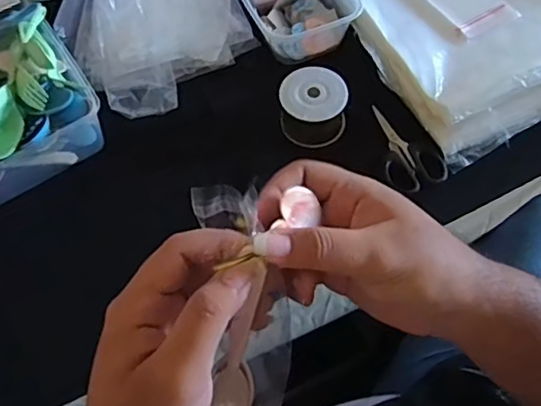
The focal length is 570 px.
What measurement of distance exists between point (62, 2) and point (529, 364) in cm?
54.3

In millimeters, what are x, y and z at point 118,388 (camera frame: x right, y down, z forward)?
(-69, 86, 279)

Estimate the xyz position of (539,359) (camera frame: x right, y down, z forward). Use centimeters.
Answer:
(15.9, 9.2, 33.0)

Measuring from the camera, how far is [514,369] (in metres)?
0.339

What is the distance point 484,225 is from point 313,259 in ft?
1.367

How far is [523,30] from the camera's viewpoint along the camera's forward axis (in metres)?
0.606

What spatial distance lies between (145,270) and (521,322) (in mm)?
207

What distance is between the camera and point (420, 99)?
0.574 meters

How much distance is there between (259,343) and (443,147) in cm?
28.1

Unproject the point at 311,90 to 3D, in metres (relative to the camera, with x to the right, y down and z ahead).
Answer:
(0.043, -0.114, 0.564)

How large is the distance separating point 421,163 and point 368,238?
0.983 ft

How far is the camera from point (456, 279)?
30.1cm

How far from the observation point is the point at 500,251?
2.066 ft

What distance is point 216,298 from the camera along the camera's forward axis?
0.274 metres

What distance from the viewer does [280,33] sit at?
629 mm

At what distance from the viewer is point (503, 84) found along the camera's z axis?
1.853ft

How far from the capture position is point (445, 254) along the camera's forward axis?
0.998ft
